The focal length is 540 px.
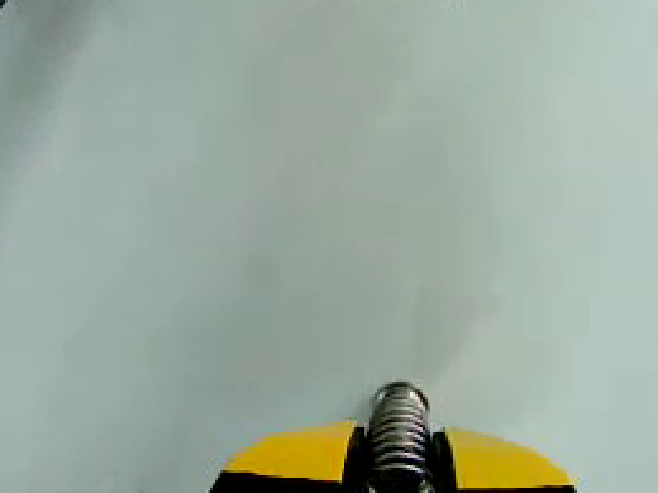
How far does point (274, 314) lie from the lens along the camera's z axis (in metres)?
0.167

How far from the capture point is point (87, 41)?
0.182 meters

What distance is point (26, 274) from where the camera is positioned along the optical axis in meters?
0.182

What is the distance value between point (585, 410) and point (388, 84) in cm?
12.3

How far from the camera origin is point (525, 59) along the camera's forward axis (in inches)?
6.21

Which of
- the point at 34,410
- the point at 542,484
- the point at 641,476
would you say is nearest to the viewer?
the point at 542,484

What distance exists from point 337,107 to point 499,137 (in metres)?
0.052

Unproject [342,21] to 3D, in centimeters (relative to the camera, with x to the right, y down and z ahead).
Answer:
(0.4, -7.4, 16.7)

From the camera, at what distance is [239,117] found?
0.171 m

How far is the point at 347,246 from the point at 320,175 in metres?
0.024

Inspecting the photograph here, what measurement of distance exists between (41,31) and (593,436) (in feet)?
0.832

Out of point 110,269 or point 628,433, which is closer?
point 628,433

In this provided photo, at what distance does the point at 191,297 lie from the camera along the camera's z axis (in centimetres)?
17.1

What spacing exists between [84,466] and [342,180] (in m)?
0.144

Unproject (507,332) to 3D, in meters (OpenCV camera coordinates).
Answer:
(0.054, 0.027, 0.156)

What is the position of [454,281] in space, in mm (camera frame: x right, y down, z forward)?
(38, 11, 159)

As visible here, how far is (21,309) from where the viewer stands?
0.182 metres

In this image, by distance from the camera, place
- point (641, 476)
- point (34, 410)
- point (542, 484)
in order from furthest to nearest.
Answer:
1. point (34, 410)
2. point (641, 476)
3. point (542, 484)

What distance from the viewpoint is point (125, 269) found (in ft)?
0.574

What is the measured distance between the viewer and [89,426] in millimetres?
176

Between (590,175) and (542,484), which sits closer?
(542,484)

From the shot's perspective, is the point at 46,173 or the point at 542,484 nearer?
the point at 542,484

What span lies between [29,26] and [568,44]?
212 millimetres
